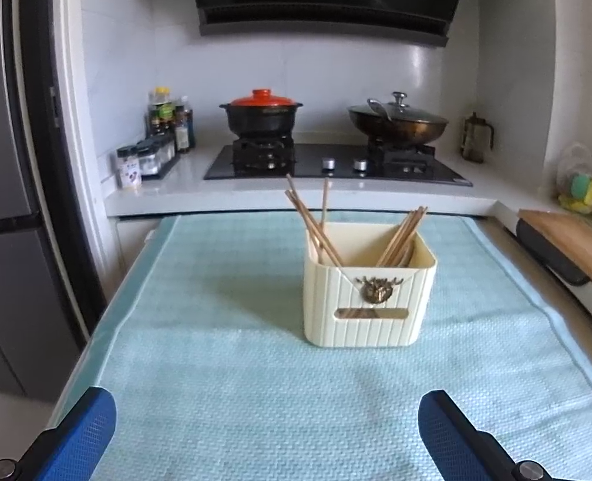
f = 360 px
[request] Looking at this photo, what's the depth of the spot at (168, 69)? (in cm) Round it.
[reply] ~121 cm
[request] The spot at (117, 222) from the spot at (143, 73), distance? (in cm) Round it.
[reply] ~58 cm
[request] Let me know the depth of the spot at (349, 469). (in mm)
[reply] ~306 mm
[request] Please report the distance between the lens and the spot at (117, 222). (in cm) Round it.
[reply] ~87 cm
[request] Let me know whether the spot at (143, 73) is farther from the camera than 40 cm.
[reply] yes
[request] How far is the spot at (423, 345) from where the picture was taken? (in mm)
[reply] ~478 mm
